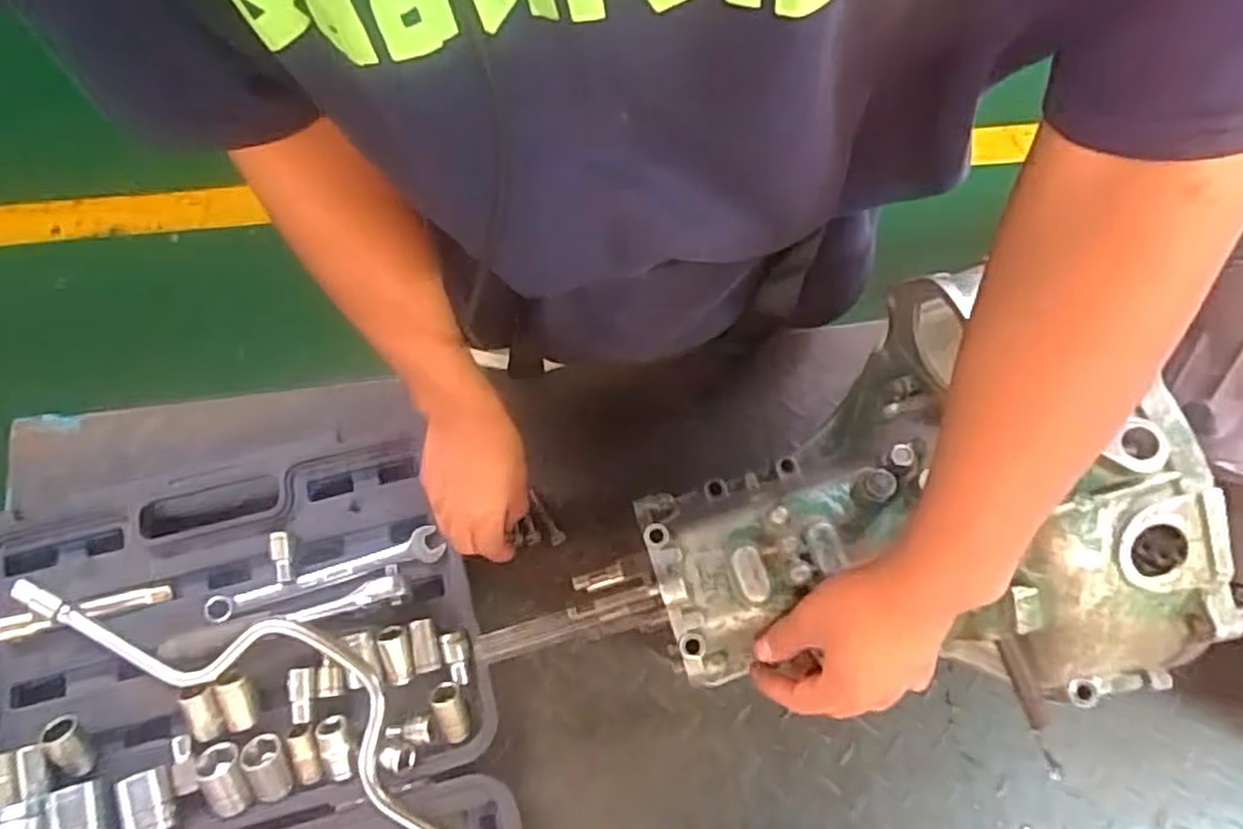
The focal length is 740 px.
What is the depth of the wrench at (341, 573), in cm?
60.1
